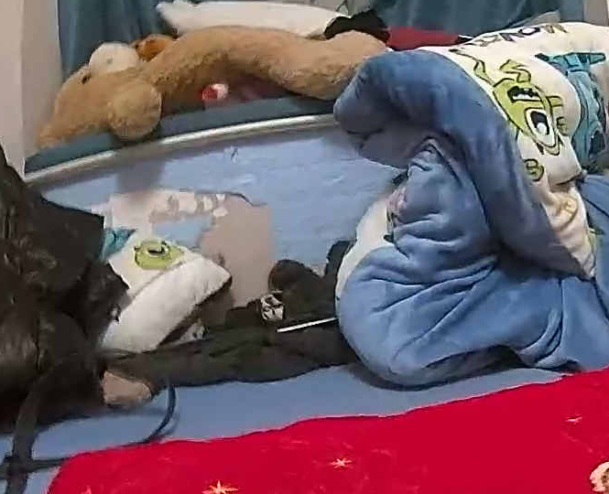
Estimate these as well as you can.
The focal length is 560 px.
How far does the point at (130, 243) lie from the point of view of this shot?
a: 0.60 meters
b: 1.24 meters
c: 0.14 meters
d: 0.29 meters

b

How far does the point at (342, 284) lie from the point of view of this shot?
a: 0.91 meters
b: 0.60 meters
c: 0.26 meters
d: 0.40 meters

a

How far does the point at (524, 259) lie from the point of view of this shot?
a: 0.85 meters
b: 1.58 meters

a

How far does the point at (229, 82) lie from the point of view of this shot?
a: 2.40 meters
b: 0.70 meters
c: 1.30 meters
d: 4.44 meters

c

How far does the point at (146, 414) lie from the point of view of this shot?
a: 1.64 meters
b: 0.83 meters

b

How far does the point at (237, 176) lie from the point of view of this shot?
a: 0.72 meters
b: 2.35 meters
c: 1.30 meters

c

Tell me the distance from the camera to the point at (192, 157).
a: 5.39 meters
b: 2.65 meters
c: 10.96 meters
d: 1.30 meters

d

Straight-line distance, the point at (237, 176) to the point at (229, 82)?
a: 0.12 meters
b: 0.06 meters
c: 0.23 meters
d: 0.03 meters

c

